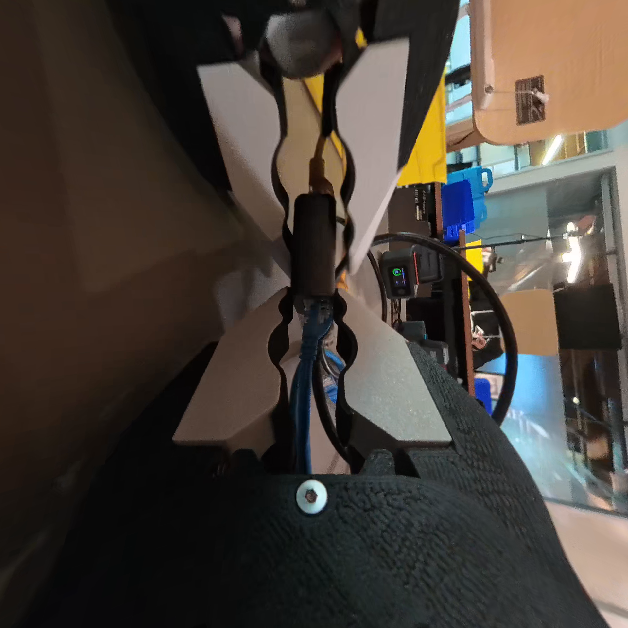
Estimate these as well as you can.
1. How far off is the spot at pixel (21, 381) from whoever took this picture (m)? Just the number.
0.071
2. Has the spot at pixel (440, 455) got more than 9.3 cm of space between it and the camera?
no
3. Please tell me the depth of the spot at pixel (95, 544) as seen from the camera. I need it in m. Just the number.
0.047
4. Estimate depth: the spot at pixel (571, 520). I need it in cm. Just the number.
291.1
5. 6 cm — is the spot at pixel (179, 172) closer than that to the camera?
no
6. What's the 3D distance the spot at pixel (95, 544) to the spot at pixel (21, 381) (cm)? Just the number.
5.1
